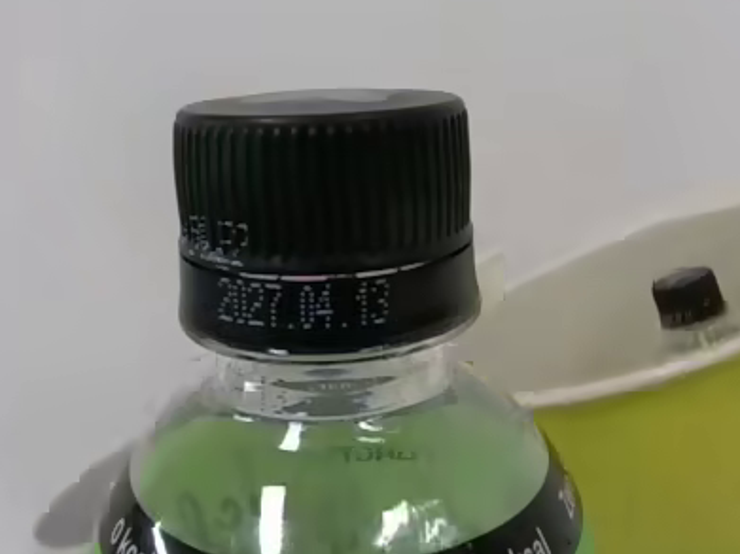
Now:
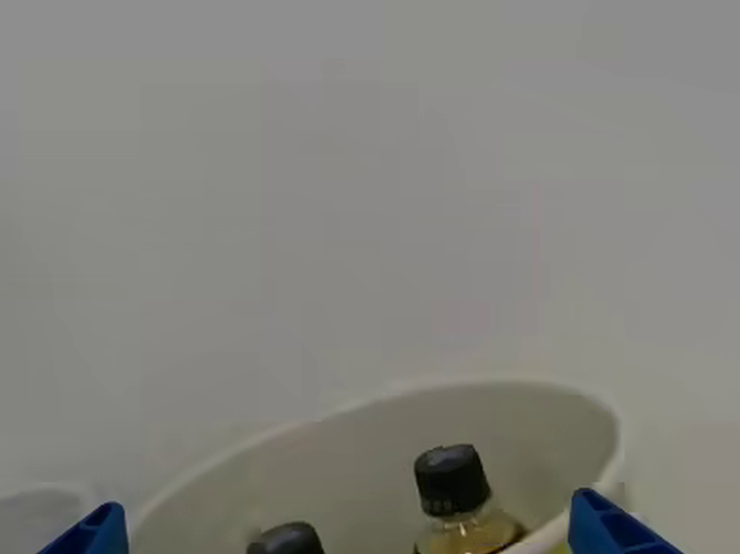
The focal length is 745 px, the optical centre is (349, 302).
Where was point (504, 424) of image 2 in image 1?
out of view
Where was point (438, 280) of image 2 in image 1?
[666, 126]
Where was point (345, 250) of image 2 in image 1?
[574, 111]
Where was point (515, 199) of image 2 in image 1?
[739, 37]
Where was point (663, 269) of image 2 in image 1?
out of view
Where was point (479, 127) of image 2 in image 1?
out of view
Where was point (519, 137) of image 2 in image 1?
out of view
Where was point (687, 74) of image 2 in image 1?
out of view
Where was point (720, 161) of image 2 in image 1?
out of view
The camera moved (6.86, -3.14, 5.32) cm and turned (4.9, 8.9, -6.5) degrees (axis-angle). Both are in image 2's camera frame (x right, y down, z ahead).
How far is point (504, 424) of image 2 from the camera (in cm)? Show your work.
In image 1: out of view, so can't triangulate
Depth by eye ≈ 34.6 cm
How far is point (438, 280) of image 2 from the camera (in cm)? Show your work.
In image 1: (666, 126)
Lens distortion: small
With the camera's turn undone = (666, 126) rotated by (-4.9, -8.9, 6.5) degrees = (547, 227)
Shift in x = 547 - 438 = 109 px
Pixels from centre = 547 - 349 = 198 px
Depth = (focal length * move right - pixels from centre * move ahead) / shift = (745 * 6.86 - 198 * 5.32) / 109 = (5110.7 - 1053.36) / 109 = 4057.34 / 109 = 37.2 cm
